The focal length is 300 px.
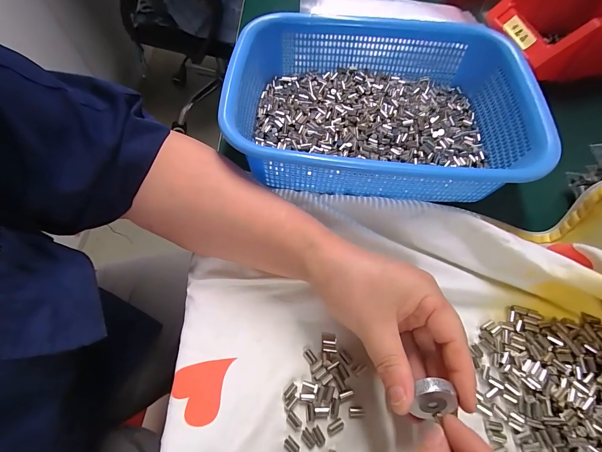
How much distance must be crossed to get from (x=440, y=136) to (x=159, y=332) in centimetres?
42.2

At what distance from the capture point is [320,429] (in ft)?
0.708

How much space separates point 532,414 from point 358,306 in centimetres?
15.8

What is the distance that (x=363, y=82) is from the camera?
1.161ft

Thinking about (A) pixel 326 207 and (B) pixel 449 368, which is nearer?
(B) pixel 449 368

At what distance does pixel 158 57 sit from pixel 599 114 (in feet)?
4.120

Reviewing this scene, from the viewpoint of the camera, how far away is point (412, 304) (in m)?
0.191

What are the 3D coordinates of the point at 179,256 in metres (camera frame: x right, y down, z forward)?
(-0.200, 0.050, 0.498)

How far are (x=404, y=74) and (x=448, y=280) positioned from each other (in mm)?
259

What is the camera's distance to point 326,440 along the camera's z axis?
0.699ft

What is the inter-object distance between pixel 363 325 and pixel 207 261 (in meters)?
0.151

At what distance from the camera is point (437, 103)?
348mm

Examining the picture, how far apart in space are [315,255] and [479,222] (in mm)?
136

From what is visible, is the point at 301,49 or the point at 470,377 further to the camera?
the point at 301,49

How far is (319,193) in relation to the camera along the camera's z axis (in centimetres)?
30.0

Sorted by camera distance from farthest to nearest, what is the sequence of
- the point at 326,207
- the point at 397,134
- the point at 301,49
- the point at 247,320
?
the point at 301,49 → the point at 397,134 → the point at 326,207 → the point at 247,320

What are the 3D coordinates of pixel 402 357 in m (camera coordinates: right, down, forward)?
(0.061, 0.078, 0.181)

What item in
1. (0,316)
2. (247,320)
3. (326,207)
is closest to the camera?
(0,316)

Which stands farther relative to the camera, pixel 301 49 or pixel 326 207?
pixel 301 49

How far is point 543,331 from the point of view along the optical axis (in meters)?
0.244

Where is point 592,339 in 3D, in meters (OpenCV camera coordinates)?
(0.233, 0.091, 0.242)

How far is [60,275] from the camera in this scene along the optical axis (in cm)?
21.2

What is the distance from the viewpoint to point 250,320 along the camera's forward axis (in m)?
0.248
